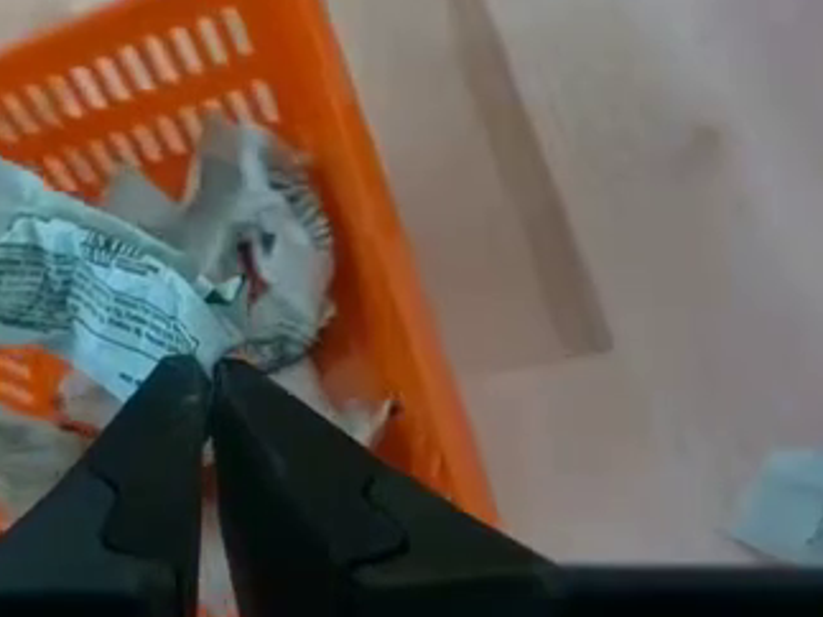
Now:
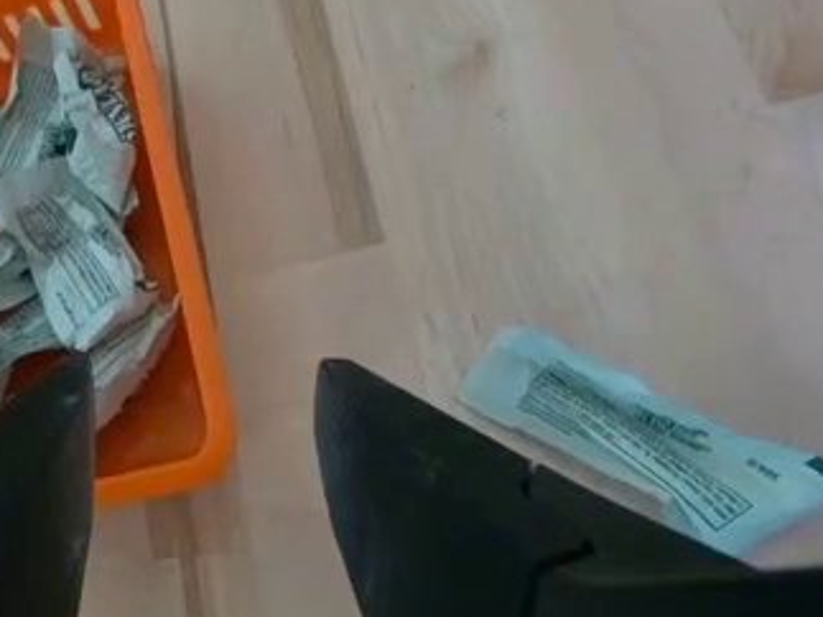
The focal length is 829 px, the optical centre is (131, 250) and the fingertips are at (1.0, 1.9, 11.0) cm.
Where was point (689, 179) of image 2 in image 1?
out of view
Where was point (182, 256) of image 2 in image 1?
[409, 353]
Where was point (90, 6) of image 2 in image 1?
[272, 99]
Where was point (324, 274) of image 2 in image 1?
[546, 381]
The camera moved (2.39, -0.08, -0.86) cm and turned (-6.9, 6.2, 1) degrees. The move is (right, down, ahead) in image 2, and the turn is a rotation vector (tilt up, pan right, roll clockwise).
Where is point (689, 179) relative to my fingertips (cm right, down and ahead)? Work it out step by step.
Match in image 1: out of view, so can't triangulate
Estimated depth ≈ 18.0 cm
Right of the camera ≈ 12.3 cm
Down from the camera ≈ -1.6 cm
From the fingertips = (right, down, depth) − fingertips = (12.3, -1.6, 18.0) − (1.0, 1.9, 11.0) = (11.3, -3.5, 7.0) cm
Between the fingers? no
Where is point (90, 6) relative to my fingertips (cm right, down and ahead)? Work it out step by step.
Match in image 1: (272, 99)
Lens distortion: small
Without the rotation = (272, 99) rotated by (6.9, -6.2, -1) degrees = (180, -6)
Parallax in x = 180 − 90 = 90 px
Pixels from centre = 180 − 131 = 49 px
Depth = (focal length × move right − pixels from centre × move ahead) / parallax = (829 × 2.39 − 49 × (-0.86)) / 90 = (1981.31 − (-42.14)) / 90 = 2023.45 / 90 = 22.5 cm
Right of the camera = (x − centre x) × depth / focal length = (90 − 131) × 22.5 / 829 = -1.1 cm
Down from the camera = (y − centre y) × depth / focal length = (6 − 250) × 22.5 / 829 = -6.6 cm
From the fingertips = (right, down, depth) − fingertips = (-1.1, -6.6, 22.5) − (1.0, 1.9, 11.0) = (-2.1, -8.5, 11.5) cm
Between the fingers? no
